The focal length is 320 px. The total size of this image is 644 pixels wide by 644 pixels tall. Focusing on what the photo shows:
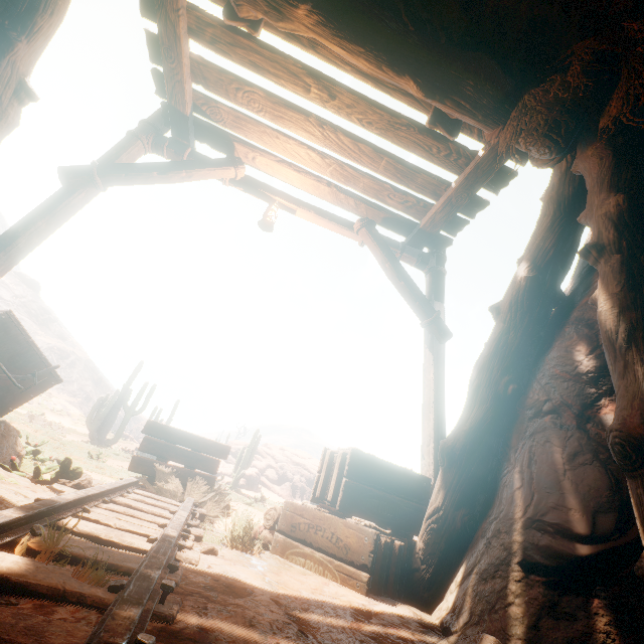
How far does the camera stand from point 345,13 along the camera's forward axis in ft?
8.59

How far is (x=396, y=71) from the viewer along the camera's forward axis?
2822mm

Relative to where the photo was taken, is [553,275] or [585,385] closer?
[585,385]

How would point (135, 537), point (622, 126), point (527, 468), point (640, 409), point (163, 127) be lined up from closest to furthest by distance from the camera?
point (640, 409) → point (135, 537) → point (527, 468) → point (622, 126) → point (163, 127)

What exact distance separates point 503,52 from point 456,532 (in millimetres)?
4127

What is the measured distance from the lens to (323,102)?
12.3 ft

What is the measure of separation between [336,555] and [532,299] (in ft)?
9.23

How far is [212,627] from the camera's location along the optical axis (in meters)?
1.34

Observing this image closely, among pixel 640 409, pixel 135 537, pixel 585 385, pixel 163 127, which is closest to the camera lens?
pixel 640 409

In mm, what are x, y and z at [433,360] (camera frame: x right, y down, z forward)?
(1492, 520, 4320)

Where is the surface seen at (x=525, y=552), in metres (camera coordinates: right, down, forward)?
(1.29, 1.47, 2.04)

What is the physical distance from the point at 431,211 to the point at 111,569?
4.82 meters

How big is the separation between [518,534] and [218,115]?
5405 mm

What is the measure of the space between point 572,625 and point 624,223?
7.71 feet

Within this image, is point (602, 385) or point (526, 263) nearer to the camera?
point (602, 385)

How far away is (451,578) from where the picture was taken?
9.02ft

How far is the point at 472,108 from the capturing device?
9.53 feet

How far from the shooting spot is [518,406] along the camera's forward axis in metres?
2.84

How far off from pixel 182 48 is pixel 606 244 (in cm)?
449

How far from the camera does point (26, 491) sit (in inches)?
95.8

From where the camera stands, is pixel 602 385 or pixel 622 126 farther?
pixel 622 126

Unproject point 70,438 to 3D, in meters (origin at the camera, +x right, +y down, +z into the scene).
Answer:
(-14.16, 6.55, 18.16)

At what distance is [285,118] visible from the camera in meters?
4.05
